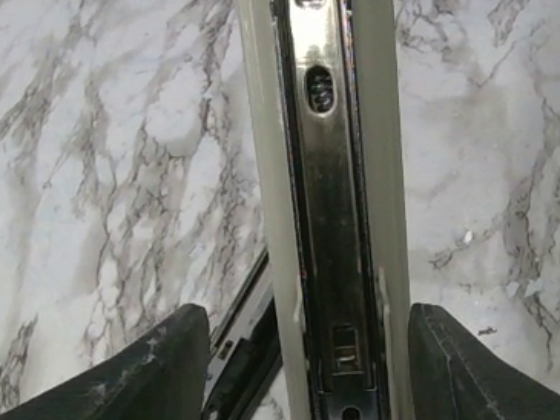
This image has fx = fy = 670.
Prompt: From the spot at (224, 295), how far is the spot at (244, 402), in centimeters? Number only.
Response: 7.1

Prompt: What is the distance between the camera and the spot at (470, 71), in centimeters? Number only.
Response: 40.5

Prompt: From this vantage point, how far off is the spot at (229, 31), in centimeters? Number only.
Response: 50.1

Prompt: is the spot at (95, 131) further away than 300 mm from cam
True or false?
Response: true

